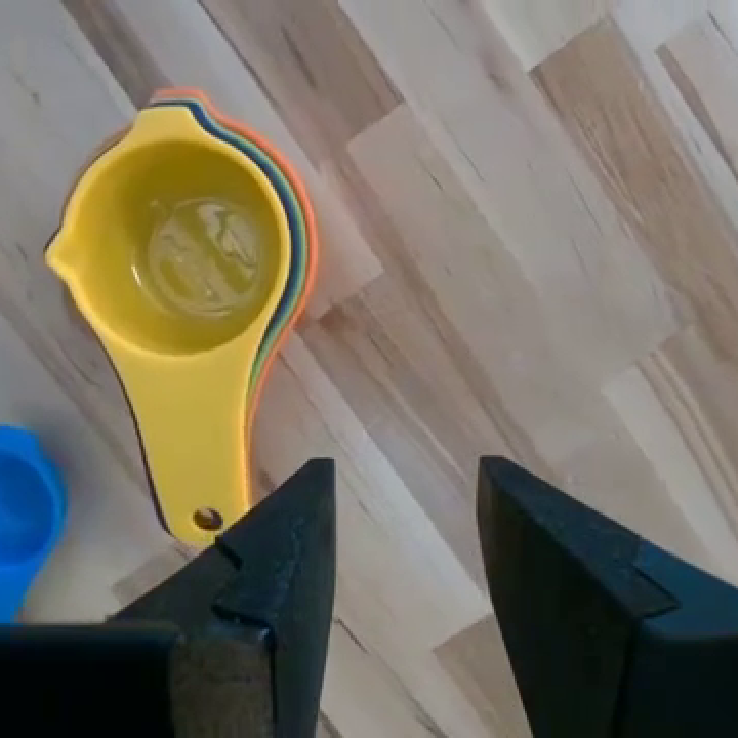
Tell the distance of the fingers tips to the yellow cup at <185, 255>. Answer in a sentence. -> Distance is 0.17 meters.
